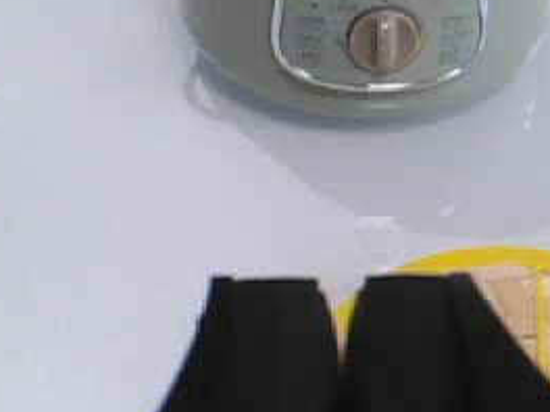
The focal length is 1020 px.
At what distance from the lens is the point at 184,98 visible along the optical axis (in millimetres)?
653

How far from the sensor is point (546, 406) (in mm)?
91

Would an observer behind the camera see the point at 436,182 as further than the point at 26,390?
Yes

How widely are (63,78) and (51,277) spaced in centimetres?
16.9

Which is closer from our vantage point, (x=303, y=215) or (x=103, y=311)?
(x=103, y=311)

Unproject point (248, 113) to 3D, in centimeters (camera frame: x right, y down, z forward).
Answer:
(-1.6, -5.8, 64.2)

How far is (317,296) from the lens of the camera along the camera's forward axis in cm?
11.3

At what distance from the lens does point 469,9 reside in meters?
0.553

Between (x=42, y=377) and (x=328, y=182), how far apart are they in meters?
0.191

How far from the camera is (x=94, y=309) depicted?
53.6cm

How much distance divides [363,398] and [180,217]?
19.15 inches

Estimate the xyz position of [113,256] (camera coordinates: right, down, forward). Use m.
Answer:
(-0.085, 0.026, 0.559)

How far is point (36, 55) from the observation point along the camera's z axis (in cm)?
68.5

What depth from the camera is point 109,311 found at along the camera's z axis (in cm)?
53.5

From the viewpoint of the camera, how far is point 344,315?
0.486 m

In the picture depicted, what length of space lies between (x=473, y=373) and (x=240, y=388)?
0.84 inches

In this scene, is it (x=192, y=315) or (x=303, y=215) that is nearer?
(x=192, y=315)

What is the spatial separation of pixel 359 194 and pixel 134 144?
0.461ft

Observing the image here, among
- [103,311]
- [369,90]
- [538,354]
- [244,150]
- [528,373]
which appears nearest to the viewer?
[528,373]

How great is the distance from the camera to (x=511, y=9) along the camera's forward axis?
22.83 inches

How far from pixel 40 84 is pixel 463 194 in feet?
0.914

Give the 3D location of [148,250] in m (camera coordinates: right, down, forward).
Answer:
(-0.067, 0.023, 0.563)

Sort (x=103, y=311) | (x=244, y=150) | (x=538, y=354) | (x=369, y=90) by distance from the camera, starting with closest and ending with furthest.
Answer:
(x=538, y=354)
(x=103, y=311)
(x=369, y=90)
(x=244, y=150)
